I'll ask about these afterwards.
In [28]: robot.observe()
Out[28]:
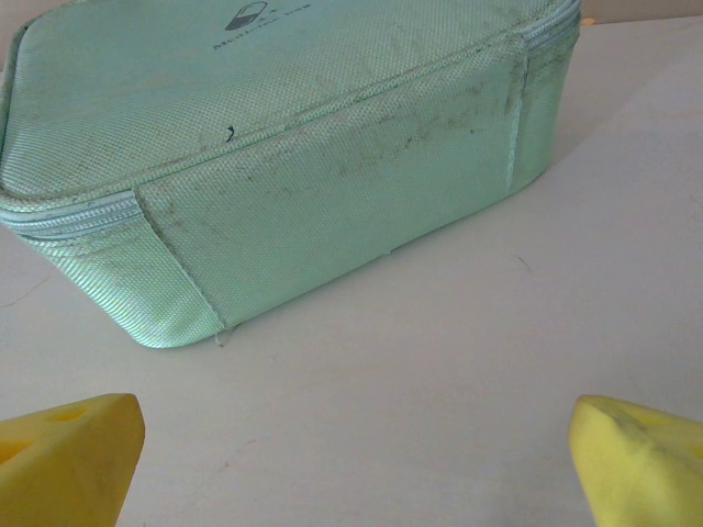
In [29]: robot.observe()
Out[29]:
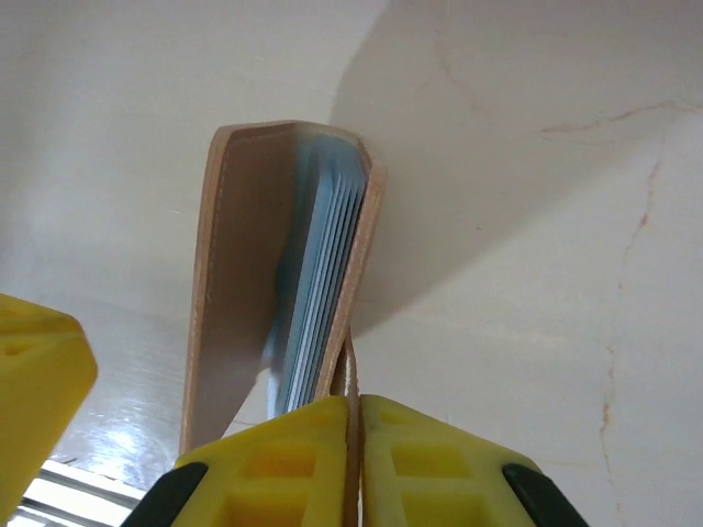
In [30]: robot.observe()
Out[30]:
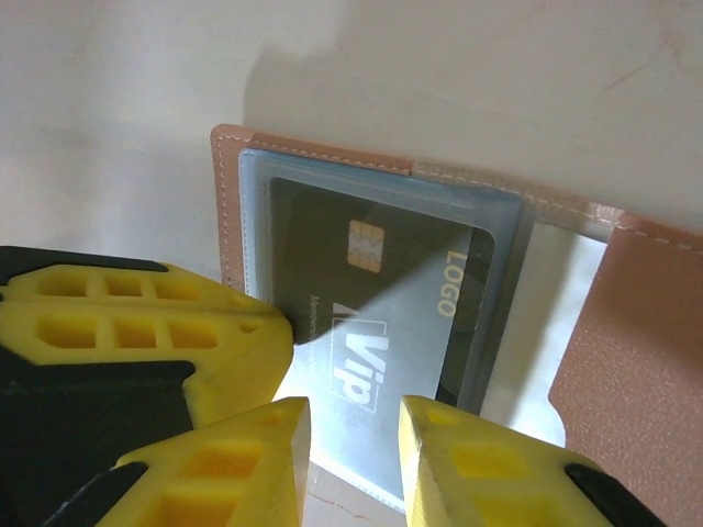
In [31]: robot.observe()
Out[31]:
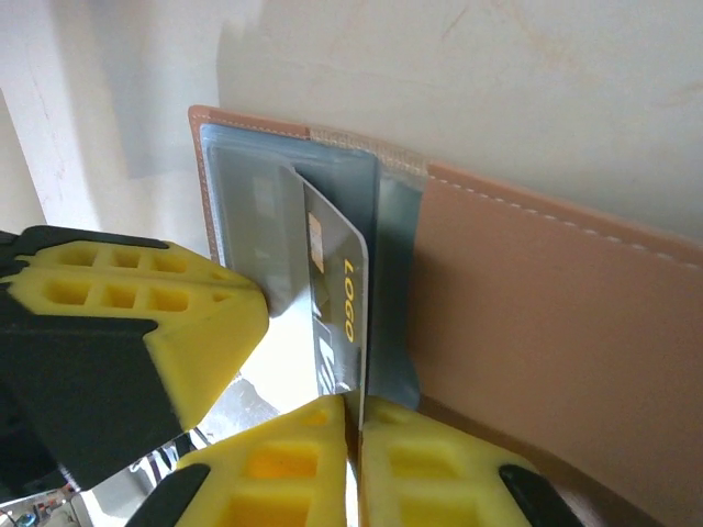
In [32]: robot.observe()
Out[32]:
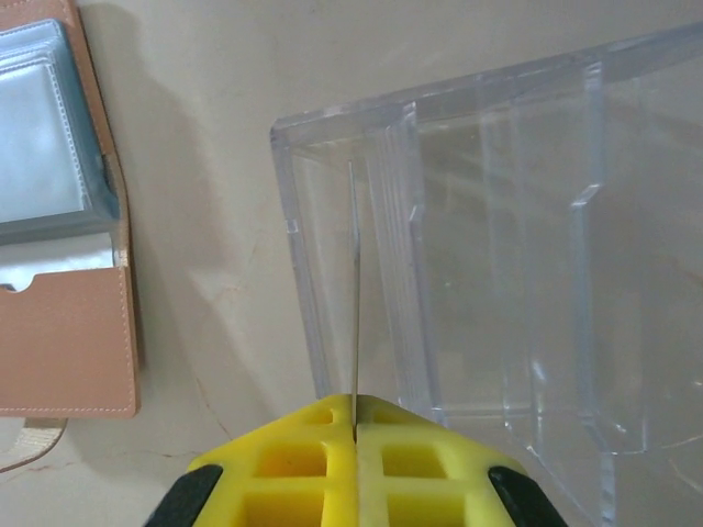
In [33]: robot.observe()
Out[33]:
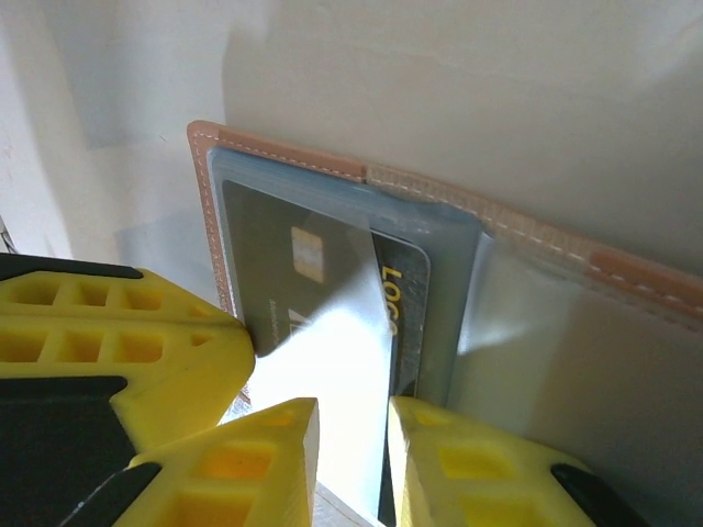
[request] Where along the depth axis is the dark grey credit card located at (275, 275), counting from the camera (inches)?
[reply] Approximately 4.0 inches.
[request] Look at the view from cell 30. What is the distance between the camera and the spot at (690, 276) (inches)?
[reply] Approximately 3.1 inches.
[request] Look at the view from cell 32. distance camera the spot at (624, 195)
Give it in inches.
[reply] Approximately 5.0 inches.
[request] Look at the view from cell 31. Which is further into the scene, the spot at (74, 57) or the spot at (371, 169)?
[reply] The spot at (74, 57).
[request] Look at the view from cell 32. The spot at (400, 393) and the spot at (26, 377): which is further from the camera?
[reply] The spot at (26, 377).
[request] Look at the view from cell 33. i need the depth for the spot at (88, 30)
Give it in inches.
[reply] Approximately 5.9 inches.
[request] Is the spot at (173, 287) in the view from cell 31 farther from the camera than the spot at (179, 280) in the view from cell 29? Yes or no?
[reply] No.
